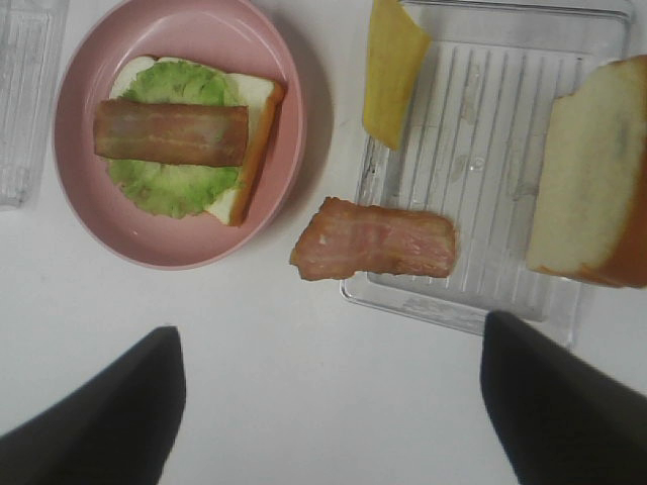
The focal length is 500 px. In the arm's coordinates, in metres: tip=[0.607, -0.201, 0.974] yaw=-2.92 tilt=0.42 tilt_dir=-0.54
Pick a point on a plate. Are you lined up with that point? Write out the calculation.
Plate: pixel (203, 26)
Spot straight below the gripper: (416, 249)
Error right in the picture ≈ -0.166 m
Error up in the picture ≈ 0.158 m
Picture right, in the arm's axes = (cos(yaw), sin(yaw)) = (cos(-2.92), sin(-2.92)) = (-0.976, -0.220)
Picture up, in the arm's axes = (-sin(yaw), cos(yaw)) = (0.220, -0.976)
Move = error right × picture right + error up × picture up = -0.166 × (-0.976, -0.220) + 0.158 × (0.220, -0.976) = (0.197, -0.118) m
Goal = tip + move = (0.607, -0.201) + (0.197, -0.118) = (0.804, -0.319) m
Length of the move = √(0.197² + (-0.118)²) = 0.230 m
Lined up (within 0.02 m)? 0.230 ≥ 0.02, so no
